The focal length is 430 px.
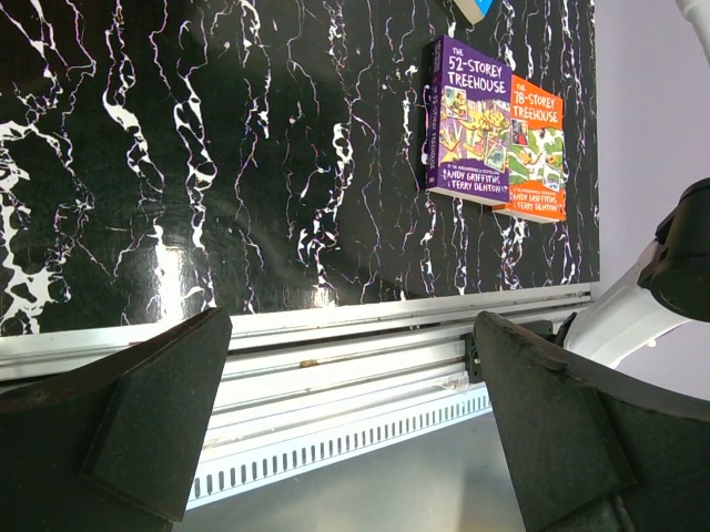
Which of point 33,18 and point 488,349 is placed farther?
point 33,18

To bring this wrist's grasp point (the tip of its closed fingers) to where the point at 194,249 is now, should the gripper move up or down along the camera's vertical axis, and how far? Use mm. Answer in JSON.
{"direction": "up", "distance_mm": 38}

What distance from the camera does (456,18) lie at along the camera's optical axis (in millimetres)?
584

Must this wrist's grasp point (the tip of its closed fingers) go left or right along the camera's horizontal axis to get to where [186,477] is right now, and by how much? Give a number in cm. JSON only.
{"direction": "left", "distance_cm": 4.4}

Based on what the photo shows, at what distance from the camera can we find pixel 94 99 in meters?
0.35

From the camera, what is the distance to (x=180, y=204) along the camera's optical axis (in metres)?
0.38

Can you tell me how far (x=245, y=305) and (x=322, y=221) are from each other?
0.12 meters

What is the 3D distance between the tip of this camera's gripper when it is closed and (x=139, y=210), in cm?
29.1

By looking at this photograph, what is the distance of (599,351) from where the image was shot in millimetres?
462

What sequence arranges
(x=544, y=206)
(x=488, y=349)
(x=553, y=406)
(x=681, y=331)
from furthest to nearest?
(x=681, y=331)
(x=544, y=206)
(x=488, y=349)
(x=553, y=406)

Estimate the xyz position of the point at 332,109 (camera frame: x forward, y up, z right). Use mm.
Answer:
(473, 177, -27)

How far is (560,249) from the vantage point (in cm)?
72.8

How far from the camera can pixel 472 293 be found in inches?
23.68

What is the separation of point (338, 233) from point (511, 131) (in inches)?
12.51

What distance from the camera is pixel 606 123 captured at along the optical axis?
0.80m

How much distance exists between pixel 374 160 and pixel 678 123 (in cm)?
56.5

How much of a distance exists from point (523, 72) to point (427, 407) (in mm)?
525

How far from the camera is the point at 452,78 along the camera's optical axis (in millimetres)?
548

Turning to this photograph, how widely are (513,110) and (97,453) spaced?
658mm

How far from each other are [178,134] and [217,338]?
0.995ft

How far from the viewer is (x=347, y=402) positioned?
48.3 cm

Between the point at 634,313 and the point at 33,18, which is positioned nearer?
the point at 33,18

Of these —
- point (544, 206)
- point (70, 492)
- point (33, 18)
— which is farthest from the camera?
point (544, 206)

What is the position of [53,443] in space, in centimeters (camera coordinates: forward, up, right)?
(6.4, -2.6, -4.6)

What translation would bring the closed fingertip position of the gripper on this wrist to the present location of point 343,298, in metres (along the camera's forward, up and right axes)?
(0.332, -0.013, -0.013)

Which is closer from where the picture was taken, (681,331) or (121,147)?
(121,147)

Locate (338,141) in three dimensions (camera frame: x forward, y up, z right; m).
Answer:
(0.478, 0.143, -0.020)
